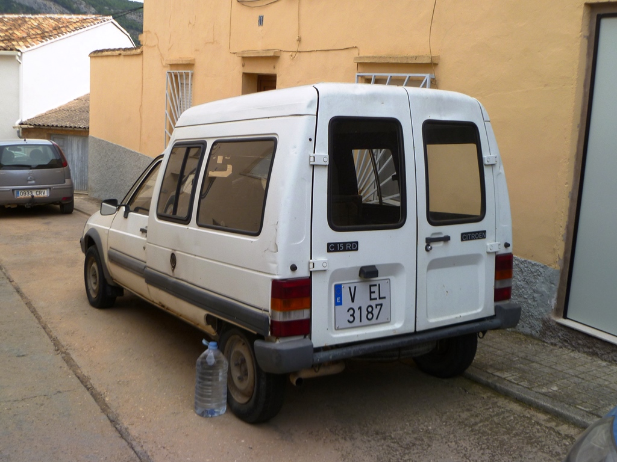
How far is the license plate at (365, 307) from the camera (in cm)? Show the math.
Opposite edges: (333, 304), (390, 304)
True size ~ 27.7 cm
Apparent size = 390 - 333 = 57 px
Focal length ~ 570 px
Distance = focal length * true size / apparent size = 570 * 27.7 / 57 = 277.0 cm
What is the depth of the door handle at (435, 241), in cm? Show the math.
Opposite edges: (424, 249), (450, 236)
True size ~ 14.7 cm
Apparent size = sqrt((450 - 424)**2 + (249 - 236)**2) = 29 px
Distance = focal length * true size / apparent size = 570 * 14.7 / 29 = 288.9 cm
